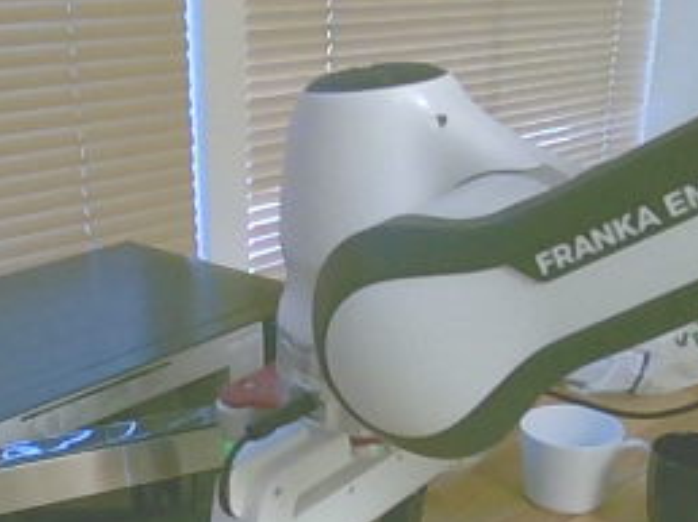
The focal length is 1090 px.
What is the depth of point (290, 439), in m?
0.56
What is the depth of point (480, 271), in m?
0.39
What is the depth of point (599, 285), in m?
0.38
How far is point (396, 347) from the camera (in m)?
0.41
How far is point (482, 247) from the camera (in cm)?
39.2
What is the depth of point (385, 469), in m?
0.62
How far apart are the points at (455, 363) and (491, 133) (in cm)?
14.0
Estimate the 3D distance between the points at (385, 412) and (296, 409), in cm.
13.3
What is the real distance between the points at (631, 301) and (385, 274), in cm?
9.1
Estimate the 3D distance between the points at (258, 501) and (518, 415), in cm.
16.7
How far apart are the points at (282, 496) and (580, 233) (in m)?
0.23
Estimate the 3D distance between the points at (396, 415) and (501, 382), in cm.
4.5
